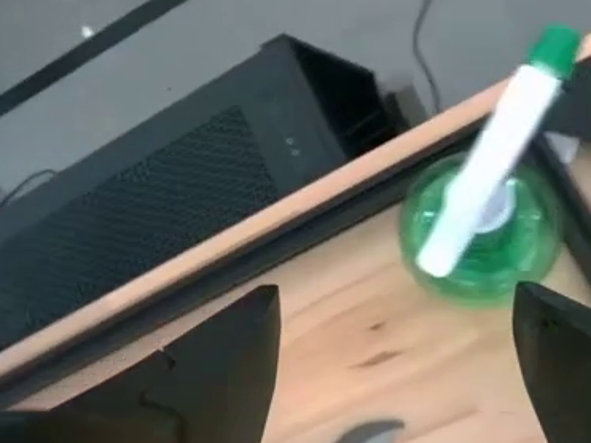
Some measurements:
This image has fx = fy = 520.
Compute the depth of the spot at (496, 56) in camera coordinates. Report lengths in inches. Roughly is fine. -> 45 inches
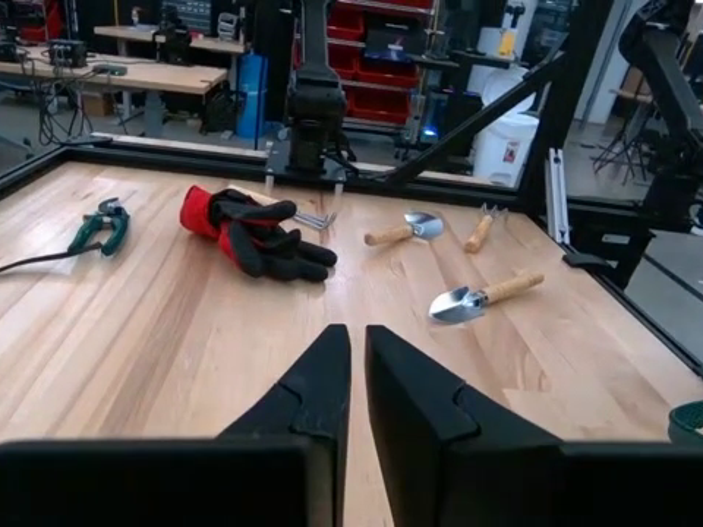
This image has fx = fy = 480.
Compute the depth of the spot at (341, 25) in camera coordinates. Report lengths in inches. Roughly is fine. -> 170 inches
